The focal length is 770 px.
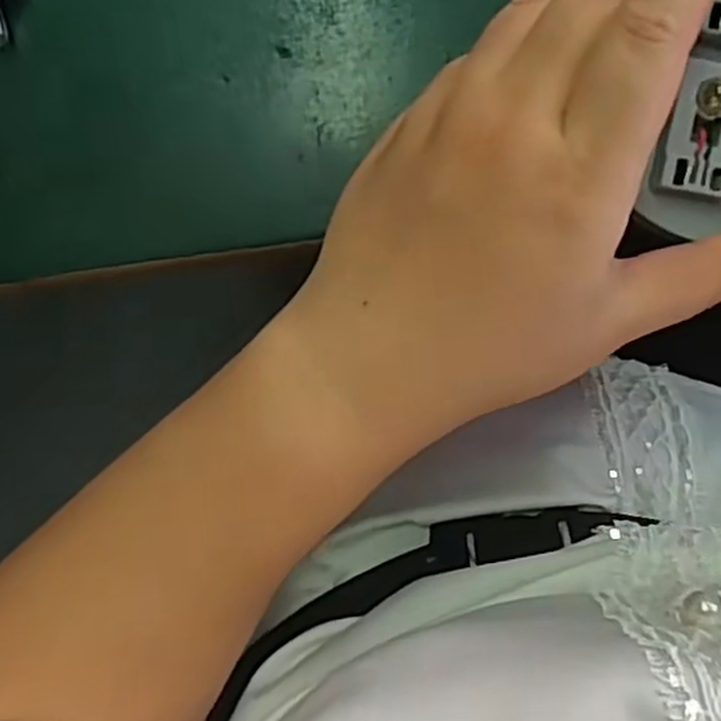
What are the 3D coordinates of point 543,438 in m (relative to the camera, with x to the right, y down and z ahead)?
(0.074, 0.029, 0.311)

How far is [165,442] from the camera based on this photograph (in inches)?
9.47

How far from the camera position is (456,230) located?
0.188 meters

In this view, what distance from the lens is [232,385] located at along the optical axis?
0.228 meters

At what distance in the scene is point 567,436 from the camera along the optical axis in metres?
0.310

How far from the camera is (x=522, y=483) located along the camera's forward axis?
11.98 inches

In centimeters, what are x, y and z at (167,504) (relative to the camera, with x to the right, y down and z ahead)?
(-5.8, 4.2, 23.8)

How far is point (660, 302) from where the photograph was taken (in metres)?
0.216

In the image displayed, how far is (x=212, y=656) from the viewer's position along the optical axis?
263 mm

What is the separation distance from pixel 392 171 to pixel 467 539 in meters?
0.154

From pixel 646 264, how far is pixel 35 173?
19.3 cm

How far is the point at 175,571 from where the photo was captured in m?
0.235

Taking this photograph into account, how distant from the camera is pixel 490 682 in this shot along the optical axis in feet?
0.610

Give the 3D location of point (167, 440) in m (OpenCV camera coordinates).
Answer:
(-0.059, 0.023, 0.240)
